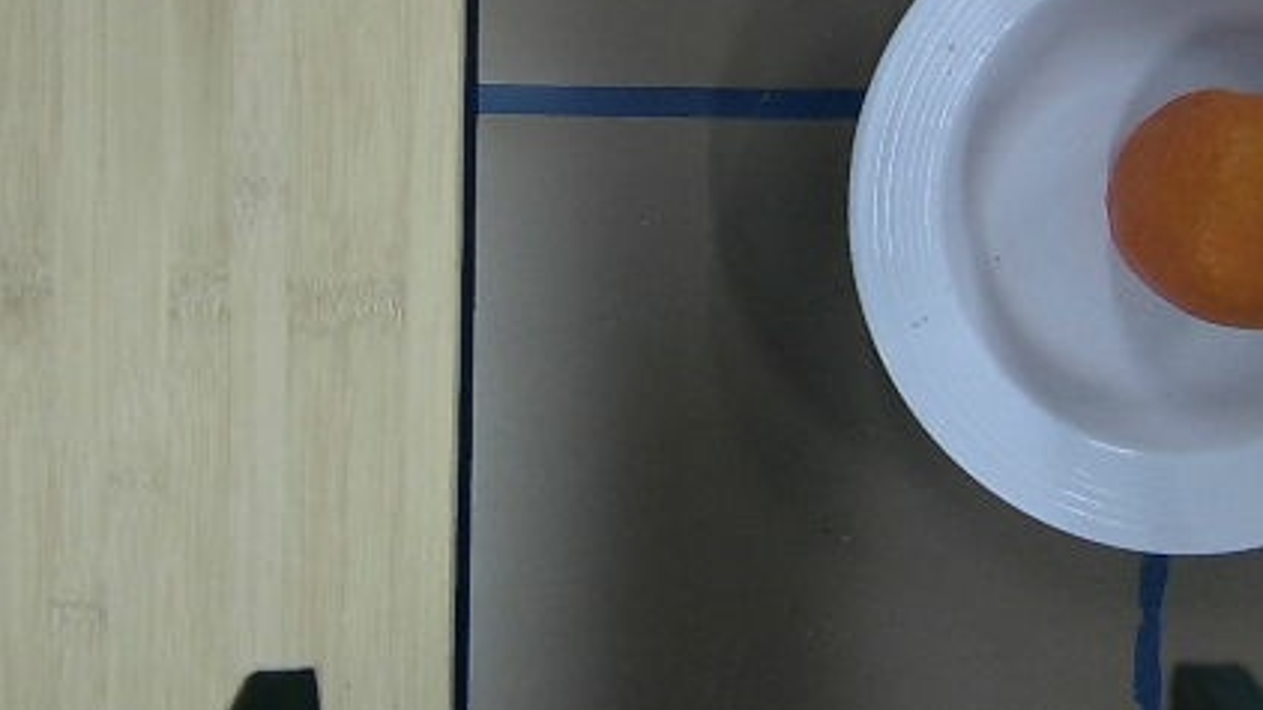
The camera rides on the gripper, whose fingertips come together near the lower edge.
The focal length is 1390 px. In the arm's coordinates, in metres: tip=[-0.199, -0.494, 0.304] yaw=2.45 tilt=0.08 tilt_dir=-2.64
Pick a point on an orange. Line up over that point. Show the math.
Orange: pixel (1246, 202)
Spot straight below the gripper: (641, 345)
Gap right in the image ~ 0.170 m
Gap up in the image ~ 0.047 m
Image right, in the arm's axes = (cos(yaw), sin(yaw)) = (cos(2.45), sin(2.45)) = (-0.770, 0.638)
Image up, in the arm's axes = (-sin(yaw), cos(yaw)) = (-0.638, -0.770)
Move = gap right * image right + gap up * image up = 0.170 * (-0.770, 0.638) + 0.047 * (-0.638, -0.770) = (-0.161, 0.072) m
Target = tip + move = (-0.199, -0.494) + (-0.161, 0.072) = (-0.360, -0.422) m
Distance to move = sqrt((-0.161)**2 + 0.072**2) = 0.176 m
Lined up to begin with (within 0.02 m)? 0.176 >= 0.02, so no
